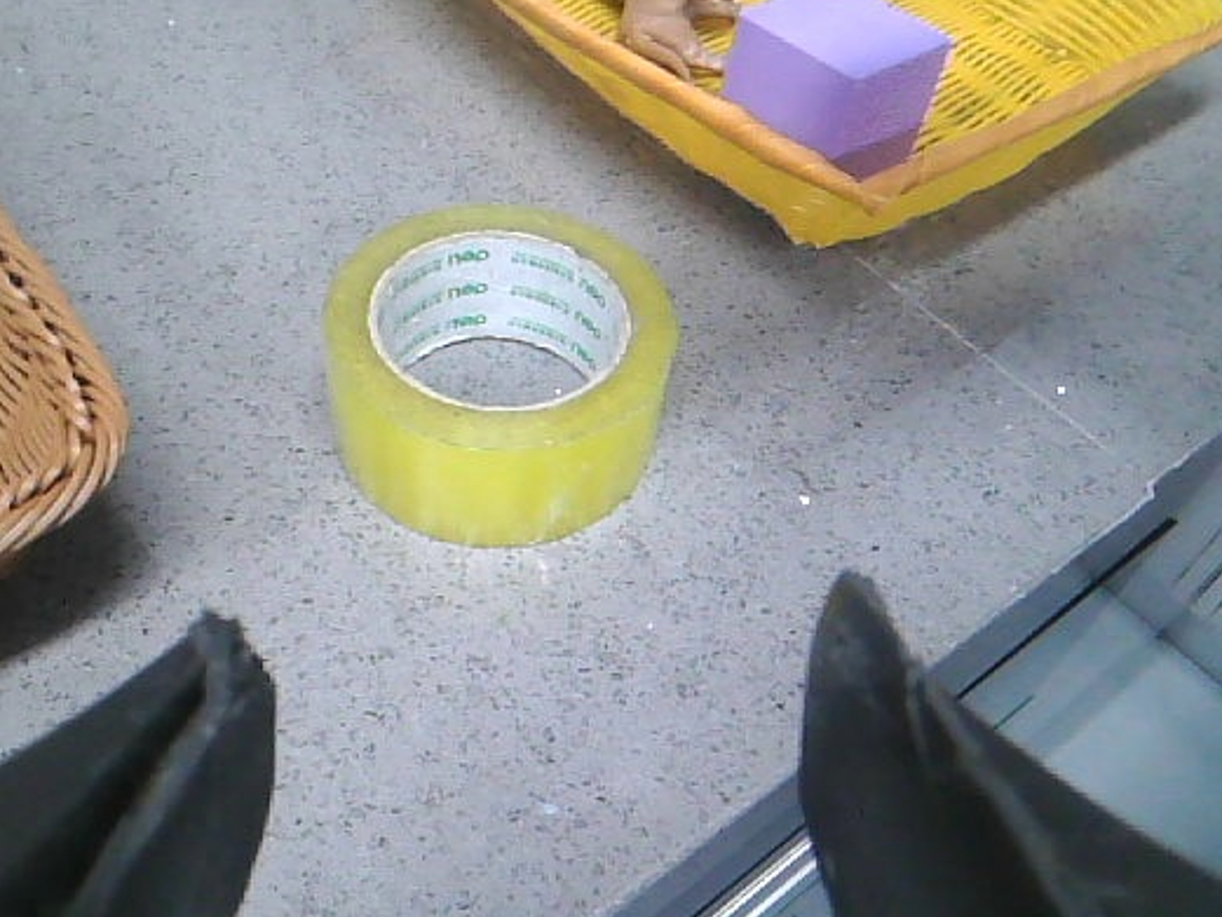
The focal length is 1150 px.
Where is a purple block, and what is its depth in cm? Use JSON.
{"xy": [831, 64], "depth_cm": 41.6}
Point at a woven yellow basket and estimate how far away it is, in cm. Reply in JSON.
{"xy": [1061, 29], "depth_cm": 56.7}
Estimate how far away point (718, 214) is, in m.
0.477
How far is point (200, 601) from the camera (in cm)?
33.9
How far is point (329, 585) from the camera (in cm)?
34.7
